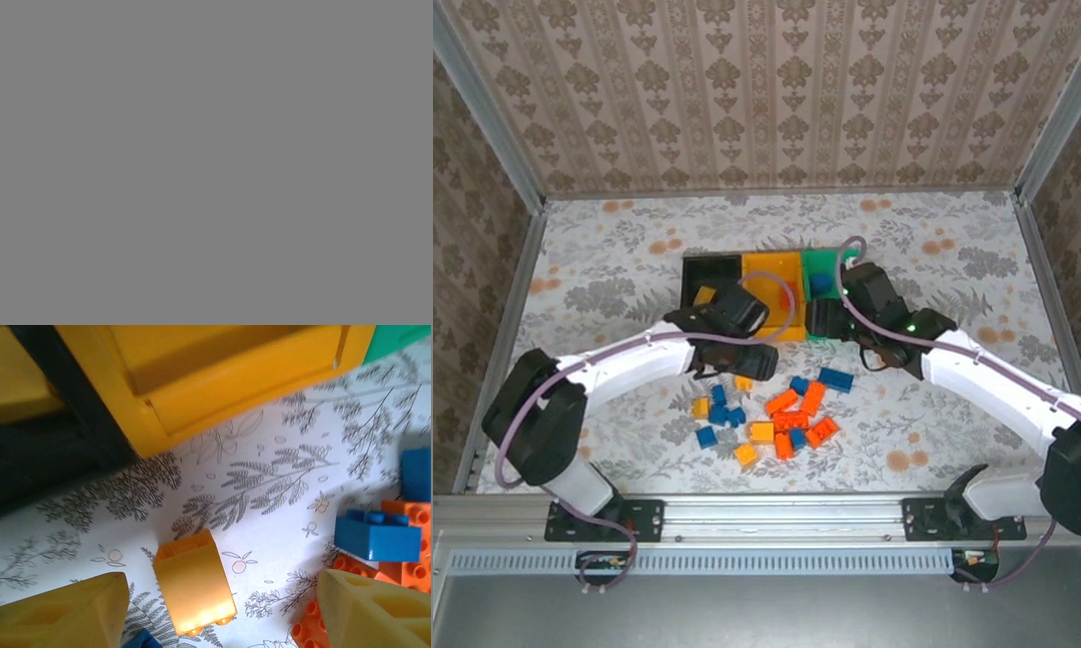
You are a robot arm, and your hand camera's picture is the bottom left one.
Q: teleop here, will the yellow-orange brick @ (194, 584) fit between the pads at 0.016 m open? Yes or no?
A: no
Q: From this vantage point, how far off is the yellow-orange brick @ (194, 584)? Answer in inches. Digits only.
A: 4.8
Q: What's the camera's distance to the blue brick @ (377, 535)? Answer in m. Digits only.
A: 0.136
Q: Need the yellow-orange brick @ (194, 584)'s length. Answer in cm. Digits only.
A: 4.6
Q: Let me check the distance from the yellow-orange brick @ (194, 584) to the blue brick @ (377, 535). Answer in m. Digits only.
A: 0.098
